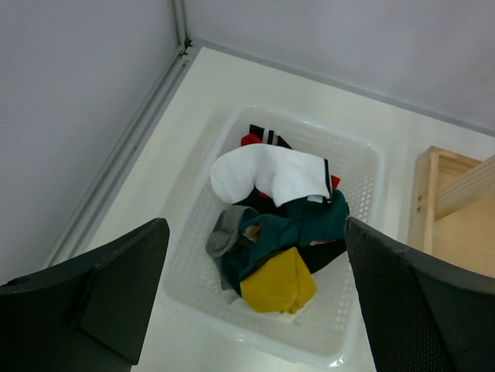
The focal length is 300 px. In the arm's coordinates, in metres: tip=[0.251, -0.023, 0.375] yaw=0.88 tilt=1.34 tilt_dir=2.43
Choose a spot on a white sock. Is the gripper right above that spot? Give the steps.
White sock: at (288, 174)
Spot straight below the gripper: (231, 302)
Offset right in the image ≈ 0.074 m
Offset up in the image ≈ 0.166 m
Image right, in the arm's axes = (cos(yaw), sin(yaw)) = (cos(0.88), sin(0.88)) = (0.637, 0.771)
Image up, in the arm's axes = (-sin(yaw), cos(yaw)) = (-0.771, 0.637)
Move = offset right * image right + offset up * image up = 0.074 * (0.637, 0.771) + 0.166 * (-0.771, 0.637) = (-0.081, 0.163) m
Goal = tip + move = (0.251, -0.023) + (-0.081, 0.163) = (0.170, 0.140) m
Distance to move = sqrt((-0.081)^2 + 0.163^2) = 0.182 m
Lined up (within 0.02 m)? 0.182 >= 0.02, so no
